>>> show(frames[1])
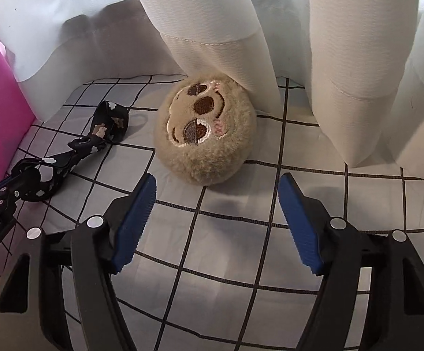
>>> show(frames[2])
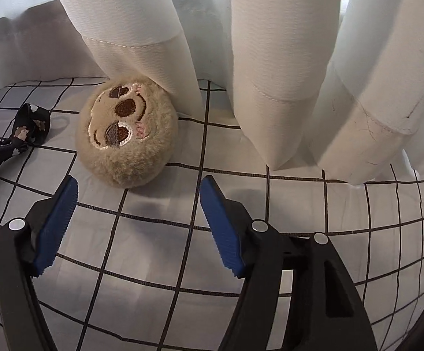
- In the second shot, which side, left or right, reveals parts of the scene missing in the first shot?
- Right
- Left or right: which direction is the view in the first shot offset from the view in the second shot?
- Left
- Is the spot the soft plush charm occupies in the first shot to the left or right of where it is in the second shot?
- Right
